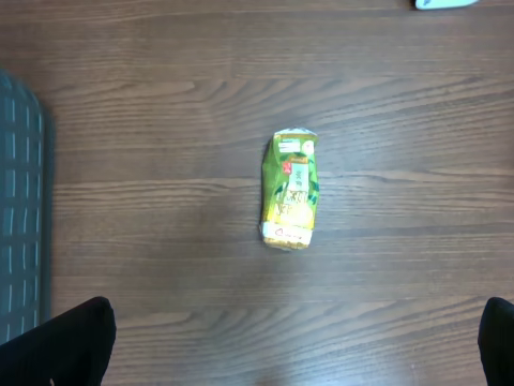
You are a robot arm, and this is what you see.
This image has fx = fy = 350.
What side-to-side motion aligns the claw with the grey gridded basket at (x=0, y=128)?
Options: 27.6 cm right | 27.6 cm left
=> 27.6 cm left
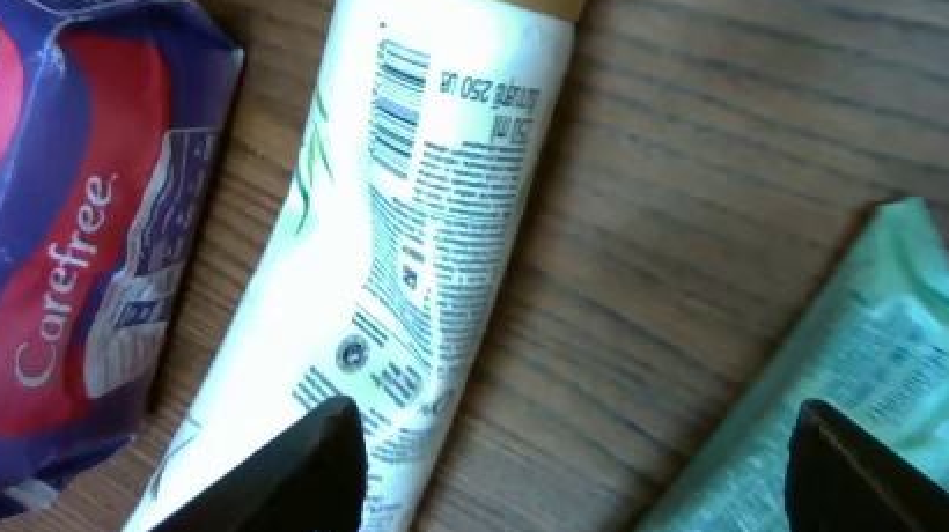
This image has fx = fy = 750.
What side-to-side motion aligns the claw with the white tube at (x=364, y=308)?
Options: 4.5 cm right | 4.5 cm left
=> 4.5 cm left
